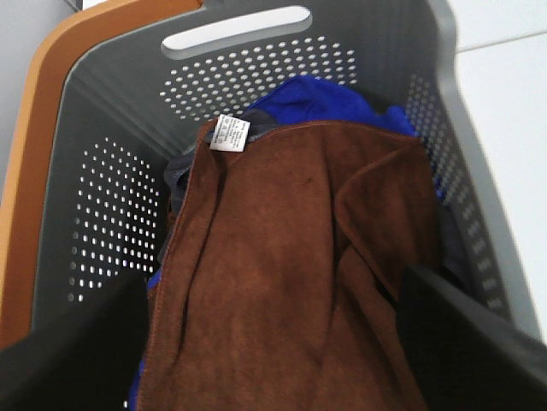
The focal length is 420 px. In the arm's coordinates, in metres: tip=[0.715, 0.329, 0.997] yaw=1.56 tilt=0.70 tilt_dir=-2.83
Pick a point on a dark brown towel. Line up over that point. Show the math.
Dark brown towel: at (291, 282)
Going straight down, the gripper lands at: (326, 308)
Gap right in the image ~ -0.023 m
Gap up in the image ~ 0.016 m
Image right, in the arm's axes = (cos(yaw), sin(yaw)) = (cos(1.56), sin(1.56)) = (0.011, 1.000)
Image up, in the arm's axes = (-sin(yaw), cos(yaw)) = (-1.000, 0.011)
Move = gap right * image right + gap up * image up = -0.023 * (0.011, 1.000) + 0.016 * (-1.000, 0.011) = (-0.016, -0.023) m
Target = tip + move = (0.715, 0.329) + (-0.016, -0.023) = (0.699, 0.306) m
Distance to move = sqrt((-0.016)**2 + (-0.023)**2) = 0.028 m
Lined up before moving (within 0.02 m)? 0.028 >= 0.02, so no
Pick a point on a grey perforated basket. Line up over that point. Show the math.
Grey perforated basket: at (111, 214)
Going straight down, the gripper lands at: (326, 308)
Gap right in the image ~ -0.169 m
Gap up in the image ~ 0.070 m
Image right, in the arm's axes = (cos(yaw), sin(yaw)) = (cos(1.56), sin(1.56)) = (0.011, 1.000)
Image up, in the arm's axes = (-sin(yaw), cos(yaw)) = (-1.000, 0.011)
Move = gap right * image right + gap up * image up = -0.169 * (0.011, 1.000) + 0.070 * (-1.000, 0.011) = (-0.072, -0.168) m
Target = tip + move = (0.715, 0.329) + (-0.072, -0.168) = (0.643, 0.161) m
Distance to move = sqrt((-0.072)**2 + (-0.168)**2) = 0.183 m
Lined up before moving (within 0.02 m)? 0.183 >= 0.02, so no
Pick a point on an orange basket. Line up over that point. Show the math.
Orange basket: at (34, 171)
Going straight down, the gripper lands at: (326, 308)
Gap right in the image ~ -0.176 m
Gap up in the image ~ 0.081 m
Image right, in the arm's axes = (cos(yaw), sin(yaw)) = (cos(1.56), sin(1.56)) = (0.011, 1.000)
Image up, in the arm's axes = (-sin(yaw), cos(yaw)) = (-1.000, 0.011)
Move = gap right * image right + gap up * image up = -0.176 * (0.011, 1.000) + 0.081 * (-1.000, 0.011) = (-0.083, -0.175) m
Target = tip + move = (0.715, 0.329) + (-0.083, -0.175) = (0.632, 0.154) m
Distance to move = sqrt((-0.083)**2 + (-0.175)**2) = 0.194 m
Lined up before moving (within 0.02 m)? 0.194 >= 0.02, so no
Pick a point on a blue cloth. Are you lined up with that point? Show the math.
Blue cloth: at (308, 98)
Going straight down, the gripper lands at: (326, 308)
Gap right in the image ~ -0.020 m
Gap up in the image ~ 0.179 m
Image right, in the arm's axes = (cos(yaw), sin(yaw)) = (cos(1.56), sin(1.56)) = (0.011, 1.000)
Image up, in the arm's axes = (-sin(yaw), cos(yaw)) = (-1.000, 0.011)
Move = gap right * image right + gap up * image up = -0.020 * (0.011, 1.000) + 0.179 * (-1.000, 0.011) = (-0.179, -0.018) m
Target = tip + move = (0.715, 0.329) + (-0.179, -0.018) = (0.536, 0.311) m
Distance to move = sqrt((-0.179)**2 + (-0.018)**2) = 0.180 m
Lined up (within 0.02 m)? 0.180 >= 0.02, so no
